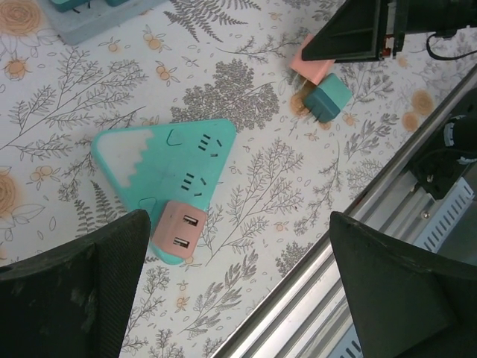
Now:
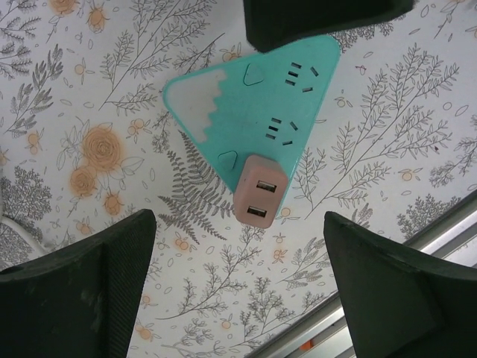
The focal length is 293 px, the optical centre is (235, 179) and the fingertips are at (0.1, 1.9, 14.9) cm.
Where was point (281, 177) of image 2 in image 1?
[201, 214]
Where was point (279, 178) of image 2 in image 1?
[200, 215]
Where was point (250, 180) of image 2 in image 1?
[177, 214]
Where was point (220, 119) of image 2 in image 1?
[144, 169]
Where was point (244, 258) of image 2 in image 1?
[147, 310]
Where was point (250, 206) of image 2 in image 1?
[176, 237]
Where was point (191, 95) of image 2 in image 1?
[120, 146]
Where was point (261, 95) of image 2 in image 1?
[180, 154]
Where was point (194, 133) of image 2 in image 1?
[119, 178]
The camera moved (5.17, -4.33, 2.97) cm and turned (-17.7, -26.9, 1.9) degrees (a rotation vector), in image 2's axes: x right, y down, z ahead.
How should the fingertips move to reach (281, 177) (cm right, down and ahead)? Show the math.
Same point in image 1: (201, 214)
Lens distortion: small
Without the rotation = (201, 214) rotated by (17.7, 26.9, -1.9) degrees = (345, 119)
Disparity in x = 345 - 281 = 64 px
Pixels from centre = 345 - 235 = 110 px
Depth = (focal length * move right - pixels from centre * move ahead) / disparity = (293 * 5.17 - 110 * 2.97) / 64 = (1514.81 - 326.7) / 64 = 1188.11 / 64 = 18.6 cm
Right of the camera = (x - centre x) * depth / focal length = (281 - 235) * 18.6 / 293 = 2.9 cm
Down from the camera = (y - centre y) * depth / focal length = (177 - 179) * 18.6 / 293 = -0.1 cm
Offset = (right, down, depth) - fingertips = (2.9, -0.1, 18.6) - (0.1, 1.9, 14.9) = (2.8, -2.0, 3.7) cm
Between the fingers? no
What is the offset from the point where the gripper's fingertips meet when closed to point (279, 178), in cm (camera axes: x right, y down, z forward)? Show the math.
Same point in image 1: (200, 215)
Lens distortion: small
Without the rotation = (200, 215) rotated by (17.7, 26.9, -1.9) degrees = (343, 120)
Disparity in x = 343 - 279 = 64 px
Pixels from centre = 343 - 235 = 108 px
Depth = (focal length * move right - pixels from centre * move ahead) / disparity = (293 * 5.17 - 108 * 2.97) / 64 = (1514.81 - 320.76) / 64 = 1194.05 / 64 = 18.7 cm
Right of the camera = (x - centre x) * depth / focal length = (279 - 235) * 18.7 / 293 = 2.8 cm
Down from the camera = (y - centre y) * depth / focal length = (178 - 179) * 18.7 / 293 = -0.1 cm
Offset = (right, down, depth) - fingertips = (2.8, -0.1, 18.7) - (0.1, 1.9, 14.9) = (2.7, -2.0, 3.8) cm
Between the fingers? no
